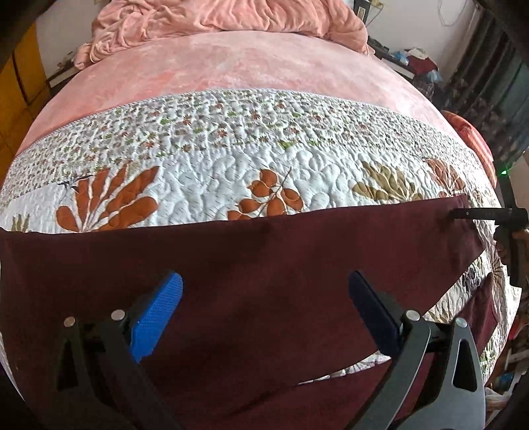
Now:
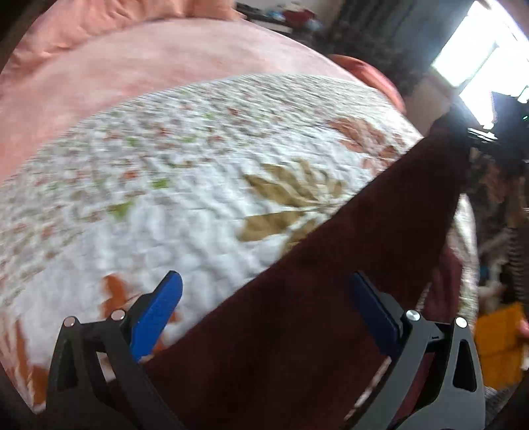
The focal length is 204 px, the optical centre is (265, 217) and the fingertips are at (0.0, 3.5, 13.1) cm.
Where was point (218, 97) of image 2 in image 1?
[352, 112]
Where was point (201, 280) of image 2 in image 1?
[324, 196]
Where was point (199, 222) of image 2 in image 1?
[332, 169]
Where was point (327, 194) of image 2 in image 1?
[409, 197]
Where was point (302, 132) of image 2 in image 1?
[404, 155]
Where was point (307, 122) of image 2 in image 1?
[409, 151]
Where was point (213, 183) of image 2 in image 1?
[344, 156]
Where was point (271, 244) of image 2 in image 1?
[368, 202]
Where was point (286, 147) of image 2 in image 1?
[391, 159]
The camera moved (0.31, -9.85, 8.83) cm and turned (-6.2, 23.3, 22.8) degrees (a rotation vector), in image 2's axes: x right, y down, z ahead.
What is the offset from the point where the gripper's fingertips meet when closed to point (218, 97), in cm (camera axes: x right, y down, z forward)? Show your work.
Same point in image 1: (352, 112)
Lens distortion: too large to triangulate
Depth by eye ≈ 25.3 cm
Right of the camera ≈ -7.0 cm
Down from the camera ≈ -17.4 cm
Offset = (right, down, depth) - fingertips = (-7.0, -17.4, 25.3) - (0.0, 3.5, 13.1) = (-7.0, -20.9, 12.2) cm
Would closing now pinch that exact spot? no
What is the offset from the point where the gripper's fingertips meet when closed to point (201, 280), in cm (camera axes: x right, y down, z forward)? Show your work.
Same point in image 1: (324, 196)
Lens distortion: small
Corrected for the turn = (324, 196) rotated by (6.2, -23.3, -22.8) degrees = (225, 169)
Disparity in y = 169 - 280 = -111 px
Pixels from centre = 169 - 217 = -48 px
Depth = (focal length · move down - pixels from centre · move ahead) / disparity = (204 · (-9.85) - (-48) · 8.83) / (-111) = (-2009.4 - (-423.84)) / (-111) = -1585.56 / (-111) = 14.3 cm
Right of the camera ≈ -4.9 cm
Down from the camera ≈ 4.8 cm
Offset = (right, down, depth) - fingertips = (-4.9, 4.8, 14.3) - (0.0, 3.5, 13.1) = (-4.9, 1.3, 1.2) cm
Would closing now pinch that exact spot? maybe
